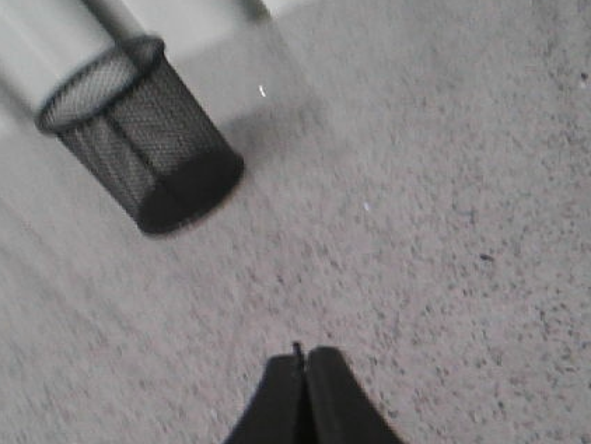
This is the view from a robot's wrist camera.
Of the surface at column 210, row 167 and the surface at column 552, row 336, which sits deeper in the scene?

Comparing the surface at column 552, row 336 and the surface at column 210, row 167, the more distant object is the surface at column 210, row 167.

Please tell me whether the surface at column 286, row 104 or the surface at column 366, row 156 is farther from the camera.

Of the surface at column 286, row 104 and the surface at column 366, row 156, the one with the larger depth is the surface at column 286, row 104.

What's the z-distance of the surface at column 259, row 222 from the camera (millimeters)?

The range from the camera to the surface at column 259, row 222 is 393 mm.

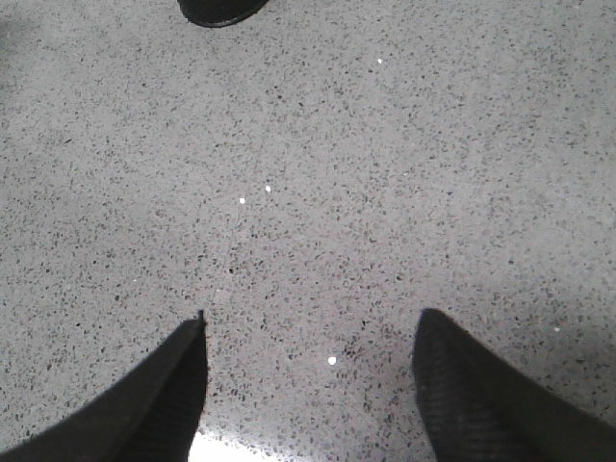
Of the surface at column 115, row 44 and the surface at column 256, row 370, which sits deeper in the scene?

Comparing the surface at column 256, row 370 and the surface at column 115, row 44, the more distant object is the surface at column 115, row 44.

Please tell me whether the surface at column 64, row 411 or the surface at column 86, row 251 is farther from the camera.

Of the surface at column 64, row 411 and the surface at column 86, row 251, the one with the larger depth is the surface at column 86, row 251.

What's the z-distance of the surface at column 1, row 199 from the camera (millimeters)?

The range from the camera to the surface at column 1, row 199 is 345 mm.

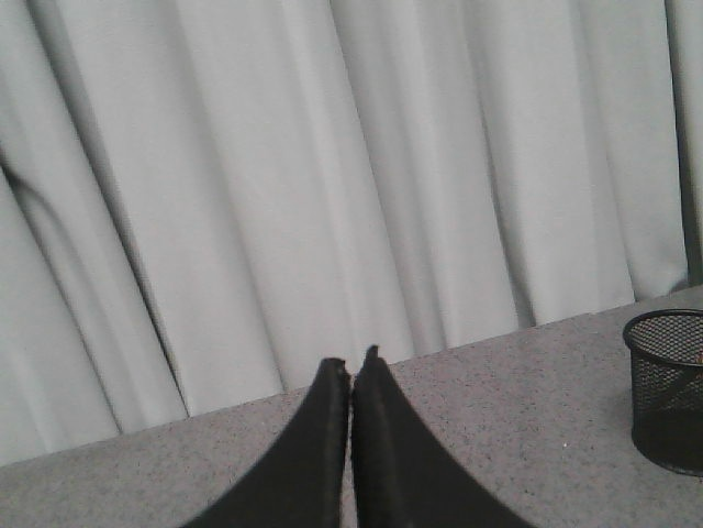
Of the surface at column 624, row 318 and the surface at column 135, row 30, which sits deeper in the scene?

Comparing the surface at column 135, row 30 and the surface at column 624, row 318, the more distant object is the surface at column 624, row 318.

Please tell me whether the surface at column 135, row 23 or the surface at column 484, row 360 is farther from the camera.

Of the surface at column 135, row 23 and the surface at column 484, row 360, the one with the larger depth is the surface at column 484, row 360.

What's the z-distance of the surface at column 164, row 220 from the camera (millimeters)?

The range from the camera to the surface at column 164, row 220 is 523 mm.

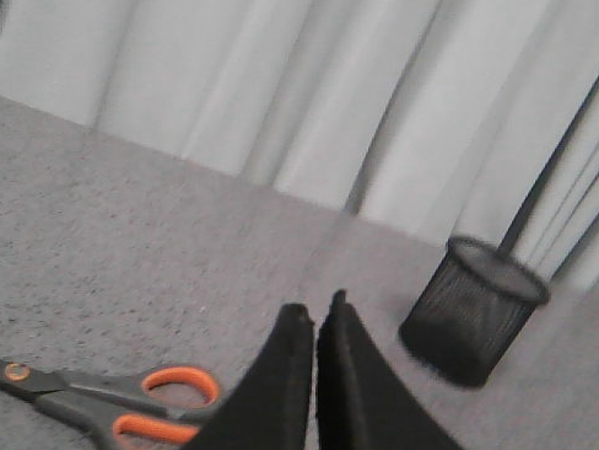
Of the surface at column 327, row 288 and the surface at column 427, row 17, which sits deeper in the scene?

Comparing the surface at column 427, row 17 and the surface at column 327, row 288, the more distant object is the surface at column 427, row 17.

Please tell me whether the surface at column 591, row 165 or the surface at column 492, row 368 is farther from the camera.

Of the surface at column 591, row 165 and the surface at column 492, row 368, the one with the larger depth is the surface at column 591, row 165.

What's the z-distance of the surface at column 279, row 150 from the camera (millimeters)?

The range from the camera to the surface at column 279, row 150 is 671 mm.

